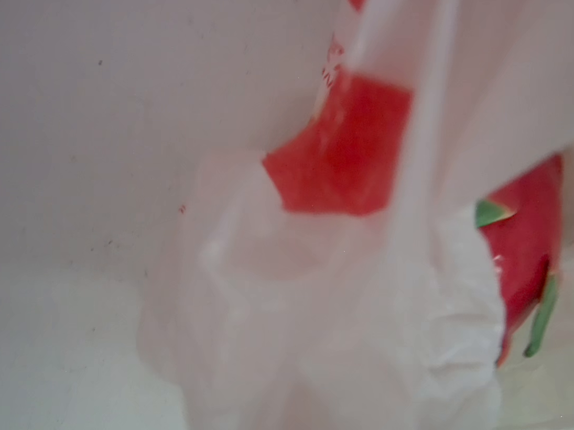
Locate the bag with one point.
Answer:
(316,363)

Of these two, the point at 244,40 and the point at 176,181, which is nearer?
the point at 176,181

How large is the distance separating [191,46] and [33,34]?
0.113 meters

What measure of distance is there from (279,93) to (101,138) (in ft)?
0.431

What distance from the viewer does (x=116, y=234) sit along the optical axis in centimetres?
25.7

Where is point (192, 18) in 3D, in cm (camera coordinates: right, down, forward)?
(-7.1, -14.3, 29.6)

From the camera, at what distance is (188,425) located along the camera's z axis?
225mm

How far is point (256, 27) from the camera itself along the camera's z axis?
0.965 ft

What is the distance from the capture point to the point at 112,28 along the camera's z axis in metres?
0.295

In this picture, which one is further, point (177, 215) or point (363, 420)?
point (177, 215)

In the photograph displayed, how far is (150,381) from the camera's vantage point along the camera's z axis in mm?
234

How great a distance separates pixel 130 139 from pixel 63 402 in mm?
168

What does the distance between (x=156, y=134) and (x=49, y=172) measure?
0.245ft

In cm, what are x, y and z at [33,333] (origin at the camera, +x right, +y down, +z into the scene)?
(-15.8, 7.2, 24.3)

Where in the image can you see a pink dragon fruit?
[528,232]

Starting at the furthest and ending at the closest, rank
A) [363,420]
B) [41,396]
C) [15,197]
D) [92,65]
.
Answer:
[92,65] > [15,197] > [41,396] > [363,420]

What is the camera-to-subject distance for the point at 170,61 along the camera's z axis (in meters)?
0.288

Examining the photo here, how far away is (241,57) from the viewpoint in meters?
0.288

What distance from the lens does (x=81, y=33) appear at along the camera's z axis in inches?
11.58
